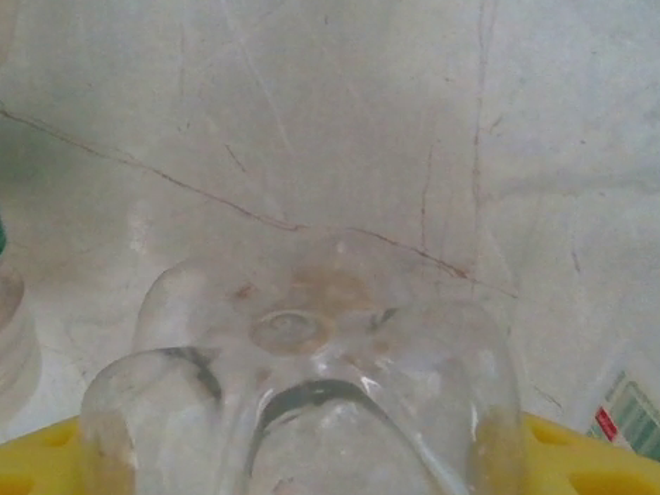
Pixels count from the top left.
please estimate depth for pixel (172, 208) It's 109 mm away.
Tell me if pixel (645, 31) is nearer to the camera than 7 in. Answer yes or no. Yes
